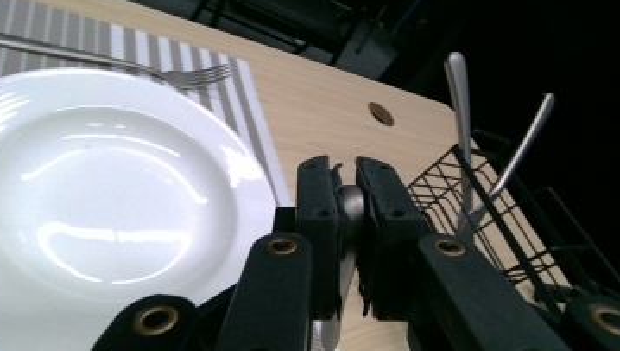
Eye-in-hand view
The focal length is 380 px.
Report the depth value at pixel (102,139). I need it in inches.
10.9 inches.

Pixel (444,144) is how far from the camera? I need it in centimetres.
62.1 centimetres.

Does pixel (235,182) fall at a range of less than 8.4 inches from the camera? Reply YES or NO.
NO.

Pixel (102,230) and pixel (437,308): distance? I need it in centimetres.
24.0 centimetres.

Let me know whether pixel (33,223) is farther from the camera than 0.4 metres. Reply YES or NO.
NO.

